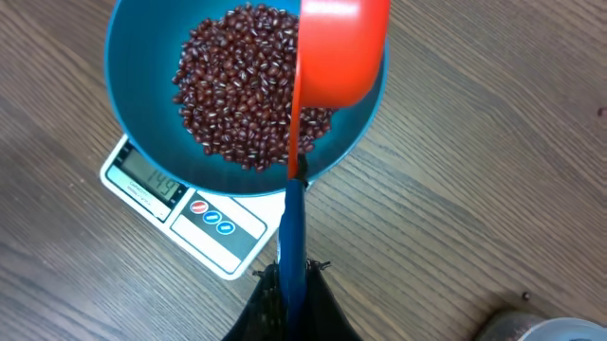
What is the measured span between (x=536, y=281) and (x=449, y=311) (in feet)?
0.267

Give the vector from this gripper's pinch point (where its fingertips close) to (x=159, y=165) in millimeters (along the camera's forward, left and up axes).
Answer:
(80, 80, 37)

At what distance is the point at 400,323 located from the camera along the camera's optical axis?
10.60 inches

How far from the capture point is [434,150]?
0.275 metres

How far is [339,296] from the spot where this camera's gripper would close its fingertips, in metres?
0.196

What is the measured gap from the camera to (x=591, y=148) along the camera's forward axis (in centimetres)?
27.4

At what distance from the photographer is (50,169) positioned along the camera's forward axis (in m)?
0.279

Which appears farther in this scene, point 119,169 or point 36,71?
point 36,71

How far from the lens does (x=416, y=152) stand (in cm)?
27.6

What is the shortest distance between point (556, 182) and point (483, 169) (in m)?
0.066

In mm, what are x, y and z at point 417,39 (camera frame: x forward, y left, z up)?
(280, -107, 119)

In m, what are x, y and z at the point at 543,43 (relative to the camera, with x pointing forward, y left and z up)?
(0.278, -0.222, 0.115)

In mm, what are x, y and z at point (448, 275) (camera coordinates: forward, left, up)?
(271, -130, -94)

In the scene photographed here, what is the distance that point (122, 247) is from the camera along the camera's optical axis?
275 millimetres

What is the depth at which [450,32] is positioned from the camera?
28.0 cm

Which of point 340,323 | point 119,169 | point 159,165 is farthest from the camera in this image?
point 119,169

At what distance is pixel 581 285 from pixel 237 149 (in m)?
0.318

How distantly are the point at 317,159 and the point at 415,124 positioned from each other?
12.0 cm

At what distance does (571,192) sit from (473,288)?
0.402ft

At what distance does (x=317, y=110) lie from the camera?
23.0 cm

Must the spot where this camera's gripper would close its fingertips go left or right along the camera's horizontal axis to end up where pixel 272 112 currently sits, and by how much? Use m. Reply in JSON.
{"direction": "left", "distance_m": 0.020}

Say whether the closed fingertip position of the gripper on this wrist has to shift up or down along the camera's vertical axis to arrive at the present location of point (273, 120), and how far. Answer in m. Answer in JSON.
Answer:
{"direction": "up", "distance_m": 0.070}

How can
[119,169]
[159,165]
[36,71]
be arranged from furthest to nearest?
[36,71] → [119,169] → [159,165]

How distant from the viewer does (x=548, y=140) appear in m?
0.274

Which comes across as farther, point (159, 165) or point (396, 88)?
point (396, 88)

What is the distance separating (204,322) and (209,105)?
190 millimetres
